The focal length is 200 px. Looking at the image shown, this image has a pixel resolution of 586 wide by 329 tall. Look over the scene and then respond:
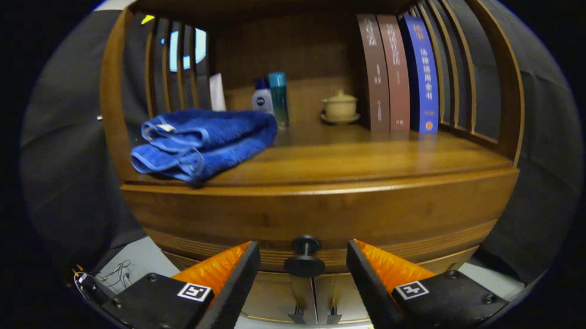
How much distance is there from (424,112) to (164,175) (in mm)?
400

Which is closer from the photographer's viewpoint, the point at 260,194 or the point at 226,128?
the point at 260,194

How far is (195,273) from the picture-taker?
0.085 metres

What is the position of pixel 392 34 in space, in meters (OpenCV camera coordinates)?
(0.165, -0.258, 0.227)

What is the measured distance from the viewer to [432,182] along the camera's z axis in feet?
0.431

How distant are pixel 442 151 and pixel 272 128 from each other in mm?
247

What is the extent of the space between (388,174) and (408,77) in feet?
0.816

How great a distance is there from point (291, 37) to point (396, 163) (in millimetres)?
450

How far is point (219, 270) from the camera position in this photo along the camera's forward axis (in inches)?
3.72

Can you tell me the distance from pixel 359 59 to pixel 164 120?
0.451 meters

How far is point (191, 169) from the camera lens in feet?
0.544

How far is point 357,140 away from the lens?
0.268 metres

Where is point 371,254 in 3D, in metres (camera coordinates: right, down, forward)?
(0.051, 0.070, 0.110)

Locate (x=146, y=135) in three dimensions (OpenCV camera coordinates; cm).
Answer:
(-22.0, -4.9, 22.9)

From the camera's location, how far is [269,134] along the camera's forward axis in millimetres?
295

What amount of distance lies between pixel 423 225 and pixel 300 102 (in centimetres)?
42.4

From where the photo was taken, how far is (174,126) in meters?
0.244

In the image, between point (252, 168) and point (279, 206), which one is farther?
point (252, 168)

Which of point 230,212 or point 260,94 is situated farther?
point 260,94

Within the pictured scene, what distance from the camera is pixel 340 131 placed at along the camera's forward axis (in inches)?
13.20

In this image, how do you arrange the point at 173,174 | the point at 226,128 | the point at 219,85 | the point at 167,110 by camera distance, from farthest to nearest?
the point at 219,85 → the point at 167,110 → the point at 226,128 → the point at 173,174

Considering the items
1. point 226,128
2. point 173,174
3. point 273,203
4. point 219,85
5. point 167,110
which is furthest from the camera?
point 219,85

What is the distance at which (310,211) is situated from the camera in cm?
15.4
